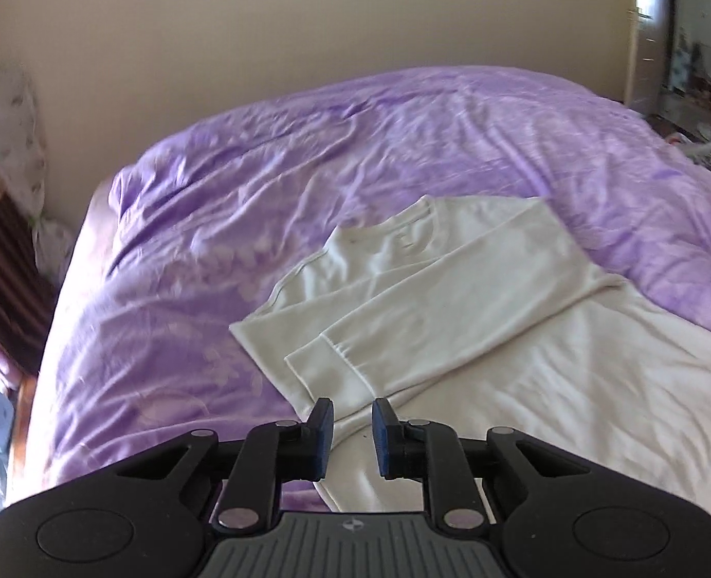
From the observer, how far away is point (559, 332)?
16.15 inches

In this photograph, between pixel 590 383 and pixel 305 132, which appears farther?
pixel 305 132

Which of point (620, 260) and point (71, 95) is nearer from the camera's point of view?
point (620, 260)

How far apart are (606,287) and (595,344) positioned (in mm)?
124

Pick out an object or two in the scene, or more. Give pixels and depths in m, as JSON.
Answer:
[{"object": "bed", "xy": [196, 280], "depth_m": 0.493}]

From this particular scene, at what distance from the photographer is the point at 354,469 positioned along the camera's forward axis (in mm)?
307

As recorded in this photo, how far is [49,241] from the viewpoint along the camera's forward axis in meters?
1.37

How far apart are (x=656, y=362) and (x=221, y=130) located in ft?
3.39

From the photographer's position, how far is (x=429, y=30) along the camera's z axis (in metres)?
1.68

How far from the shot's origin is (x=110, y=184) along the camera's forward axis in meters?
1.07

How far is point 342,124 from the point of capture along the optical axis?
0.89 meters

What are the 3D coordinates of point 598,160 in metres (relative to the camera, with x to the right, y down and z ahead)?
(0.508, -0.279, 0.653)

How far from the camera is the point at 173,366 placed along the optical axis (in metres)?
0.39

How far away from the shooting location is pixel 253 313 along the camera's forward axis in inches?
18.75

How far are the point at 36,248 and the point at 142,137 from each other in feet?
2.42

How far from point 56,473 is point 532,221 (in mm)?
741

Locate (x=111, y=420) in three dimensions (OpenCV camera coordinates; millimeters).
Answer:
(-259, 135, 328)
